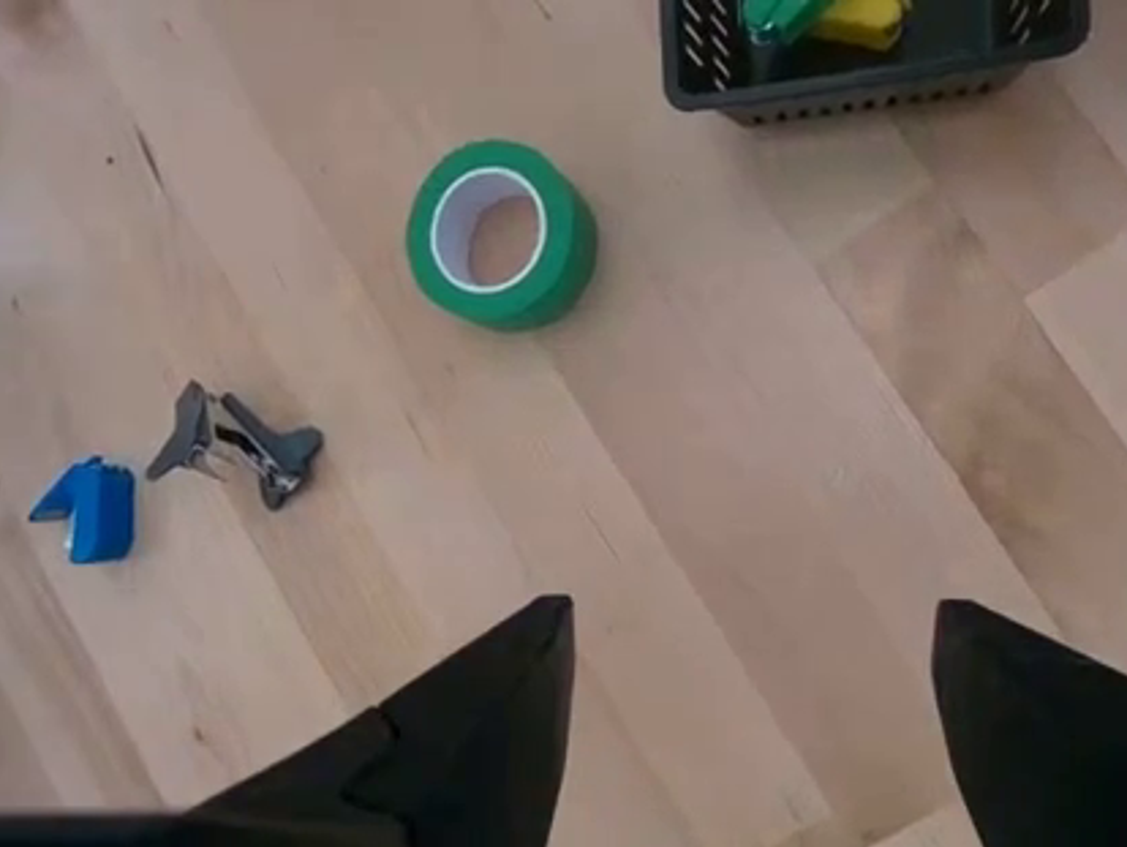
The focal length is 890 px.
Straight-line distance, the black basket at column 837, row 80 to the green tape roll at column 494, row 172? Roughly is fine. 12 centimeters
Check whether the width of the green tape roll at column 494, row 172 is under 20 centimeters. Yep
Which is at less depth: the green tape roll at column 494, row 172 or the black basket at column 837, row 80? The black basket
